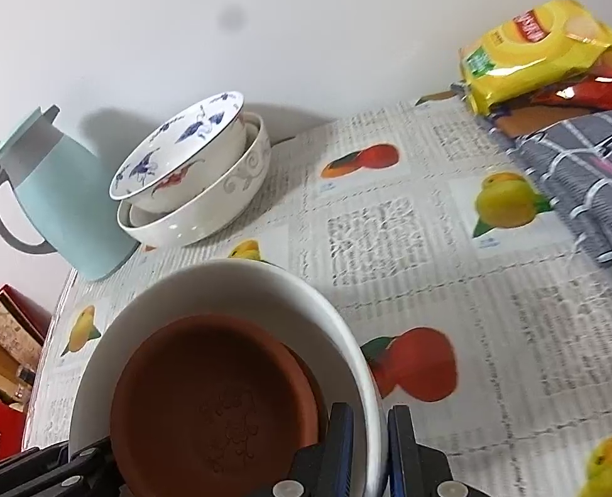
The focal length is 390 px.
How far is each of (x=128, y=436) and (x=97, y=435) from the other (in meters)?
0.034

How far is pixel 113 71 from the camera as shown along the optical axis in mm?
437

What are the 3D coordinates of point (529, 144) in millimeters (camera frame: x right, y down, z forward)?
(174, -92, 269)

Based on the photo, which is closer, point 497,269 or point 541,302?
point 541,302

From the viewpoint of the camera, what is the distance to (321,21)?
416 mm

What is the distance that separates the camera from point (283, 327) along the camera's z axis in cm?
13.5

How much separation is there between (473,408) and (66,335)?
1.598 feet

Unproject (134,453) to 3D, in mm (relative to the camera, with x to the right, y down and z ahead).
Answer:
(-61, 64, 108)

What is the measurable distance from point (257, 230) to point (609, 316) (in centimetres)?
31.5

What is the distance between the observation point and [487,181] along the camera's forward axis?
0.308 metres

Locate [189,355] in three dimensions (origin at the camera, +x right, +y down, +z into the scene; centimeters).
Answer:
(-4.1, 3.5, 12.7)

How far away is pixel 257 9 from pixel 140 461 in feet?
1.527

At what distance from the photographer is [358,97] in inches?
19.01

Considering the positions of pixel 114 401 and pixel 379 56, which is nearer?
pixel 114 401

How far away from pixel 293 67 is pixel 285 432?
1.471ft

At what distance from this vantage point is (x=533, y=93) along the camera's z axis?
1.105 ft

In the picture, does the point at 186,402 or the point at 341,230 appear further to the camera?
the point at 341,230

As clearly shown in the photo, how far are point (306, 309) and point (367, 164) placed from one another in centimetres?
29.9

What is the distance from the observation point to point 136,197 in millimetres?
357

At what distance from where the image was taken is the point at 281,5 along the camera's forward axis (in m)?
0.401

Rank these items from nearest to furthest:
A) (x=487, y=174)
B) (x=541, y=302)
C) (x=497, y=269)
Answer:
(x=541, y=302), (x=497, y=269), (x=487, y=174)

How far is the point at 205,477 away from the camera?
113 mm

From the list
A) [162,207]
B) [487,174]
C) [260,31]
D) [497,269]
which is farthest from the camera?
[260,31]
